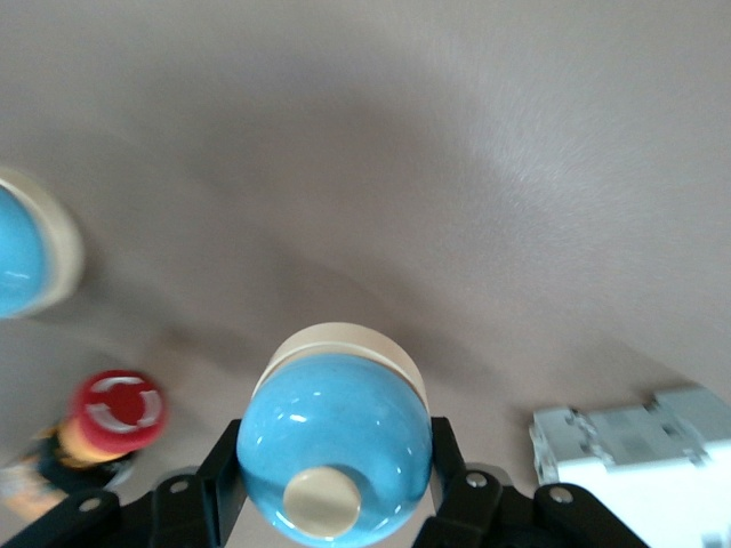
In this image, the depth of the surface at (75, 258) is roughly 189 millimetres.
The blue bell located at (337, 440) has a depth from the camera of 112 millimetres.
Relative to the camera, the table located at (457, 171) sits at a depth of 166 millimetres.
Of the surface at (304, 372) and the surface at (262, 29), the one sitting further away is the surface at (262, 29).
The z-distance from the camera to the surface at (62, 330) is 202 millimetres.
The direct distance between the blue bell located at (337, 440) and the table located at (457, 171) works out to 106 millimetres.
The distance separating the surface at (304, 372) and the surface at (569, 59) is roughly 137 millimetres.
